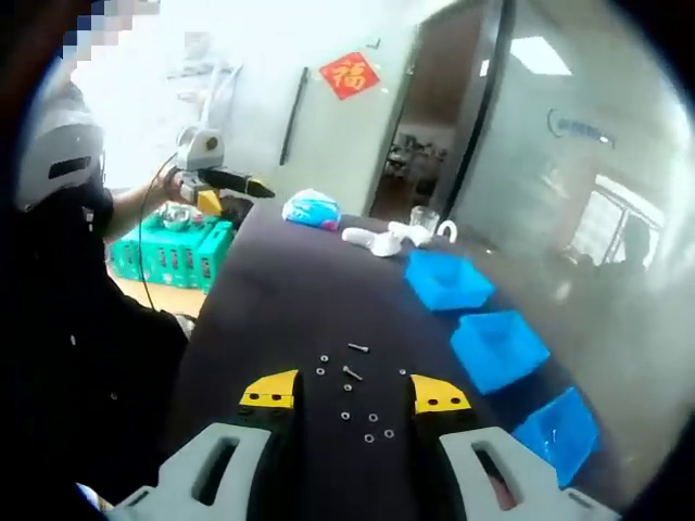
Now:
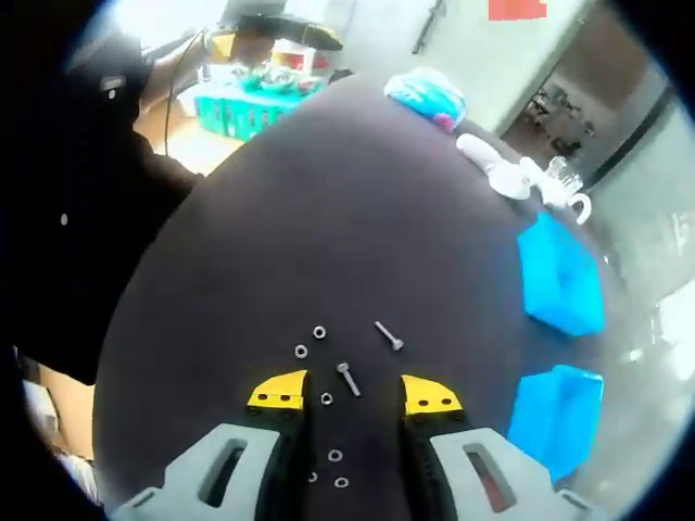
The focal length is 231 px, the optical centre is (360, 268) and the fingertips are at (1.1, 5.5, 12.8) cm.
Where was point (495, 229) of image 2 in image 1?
[387, 278]
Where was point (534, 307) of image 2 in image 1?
[434, 305]
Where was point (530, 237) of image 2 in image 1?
[411, 271]
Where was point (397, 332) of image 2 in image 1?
[361, 345]
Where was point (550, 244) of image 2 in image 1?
[427, 268]
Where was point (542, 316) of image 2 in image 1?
[443, 307]
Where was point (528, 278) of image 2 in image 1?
[421, 293]
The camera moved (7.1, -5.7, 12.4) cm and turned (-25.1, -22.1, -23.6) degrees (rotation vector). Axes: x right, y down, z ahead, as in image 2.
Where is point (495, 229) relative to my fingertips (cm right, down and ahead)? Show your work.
Match in image 1: (387, 278)
Lens distortion: too large to triangulate
Depth by eye ≈ 24.4 cm
Right of the camera ≈ 16.5 cm
Down from the camera ≈ -4.7 cm
From the fingertips = (right, down, depth) - fingertips = (16.5, -4.7, 24.4) - (1.1, 5.5, 12.8) = (15.4, -10.2, 11.6) cm
Is that point where the fingertips would close? no
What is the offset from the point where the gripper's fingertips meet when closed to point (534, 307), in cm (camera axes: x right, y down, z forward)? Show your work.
Match in image 1: (434, 305)
Lens distortion: too large to triangulate
Depth by eye ≈ 19.3 cm
Right of the camera ≈ 18.7 cm
Down from the camera ≈ 4.2 cm
From the fingertips = (right, down, depth) - fingertips = (18.7, 4.2, 19.3) - (1.1, 5.5, 12.8) = (17.6, -1.3, 6.5) cm
Is that point where the fingertips would close? no
